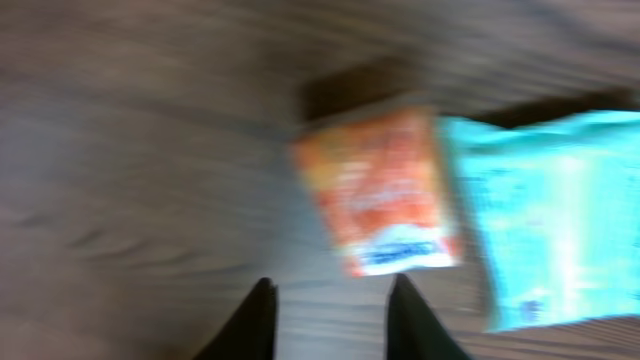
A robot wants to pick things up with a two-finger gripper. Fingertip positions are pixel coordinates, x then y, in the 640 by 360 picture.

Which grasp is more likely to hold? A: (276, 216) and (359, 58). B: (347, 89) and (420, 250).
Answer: B

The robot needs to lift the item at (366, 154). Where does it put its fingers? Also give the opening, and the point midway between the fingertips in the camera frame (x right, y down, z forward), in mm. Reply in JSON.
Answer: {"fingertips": [[310, 203], [463, 157]], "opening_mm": 72, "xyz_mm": [28, 1, 148]}

